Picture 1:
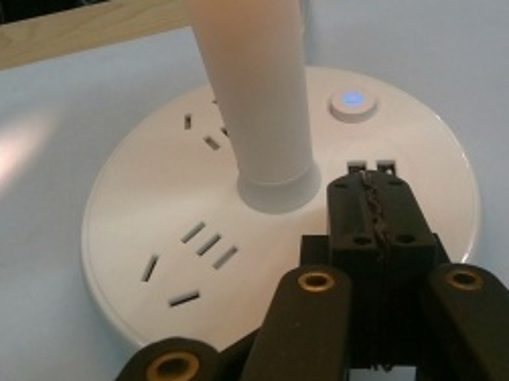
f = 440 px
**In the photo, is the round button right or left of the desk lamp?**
right

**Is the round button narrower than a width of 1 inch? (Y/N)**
Y

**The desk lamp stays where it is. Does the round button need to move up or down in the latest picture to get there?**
down

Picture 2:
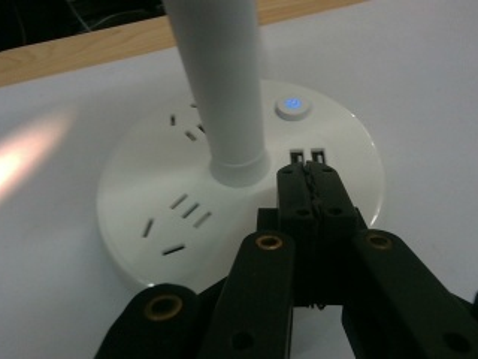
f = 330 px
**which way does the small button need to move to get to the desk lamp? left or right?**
left

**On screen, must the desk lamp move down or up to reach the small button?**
up

